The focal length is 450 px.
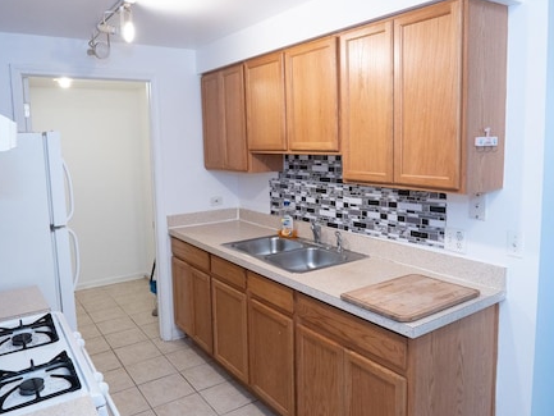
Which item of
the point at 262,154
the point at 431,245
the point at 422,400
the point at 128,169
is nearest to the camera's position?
the point at 422,400

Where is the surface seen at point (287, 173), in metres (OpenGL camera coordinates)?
(0.07, 0.25, -3.25)

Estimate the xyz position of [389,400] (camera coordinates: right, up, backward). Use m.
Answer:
(0.44, -0.75, -1.80)

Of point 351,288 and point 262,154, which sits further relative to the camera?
point 262,154

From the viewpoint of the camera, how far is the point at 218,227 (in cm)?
356

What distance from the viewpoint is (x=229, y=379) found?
3.07 m

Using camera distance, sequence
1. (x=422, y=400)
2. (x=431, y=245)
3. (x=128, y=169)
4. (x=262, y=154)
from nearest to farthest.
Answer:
(x=422, y=400) → (x=431, y=245) → (x=262, y=154) → (x=128, y=169)

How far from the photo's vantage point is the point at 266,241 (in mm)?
3152

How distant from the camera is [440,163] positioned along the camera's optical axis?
1.86 m

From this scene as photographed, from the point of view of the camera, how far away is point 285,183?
3.27 metres

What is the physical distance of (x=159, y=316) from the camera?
3715mm

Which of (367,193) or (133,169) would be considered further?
(133,169)

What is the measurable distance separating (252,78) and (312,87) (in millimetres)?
620

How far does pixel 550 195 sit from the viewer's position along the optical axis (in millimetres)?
1904

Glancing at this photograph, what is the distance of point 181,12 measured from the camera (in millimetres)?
2503

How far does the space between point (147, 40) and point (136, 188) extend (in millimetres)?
2266

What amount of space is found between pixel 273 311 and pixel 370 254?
646mm

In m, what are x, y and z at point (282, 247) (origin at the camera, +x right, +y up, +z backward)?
(0.03, -0.27, -3.14)

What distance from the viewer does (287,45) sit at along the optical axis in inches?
102

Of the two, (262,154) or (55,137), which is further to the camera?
(262,154)

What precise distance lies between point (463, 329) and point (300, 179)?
1.55m

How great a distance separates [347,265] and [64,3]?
2.03m

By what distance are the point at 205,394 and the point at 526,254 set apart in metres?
2.05
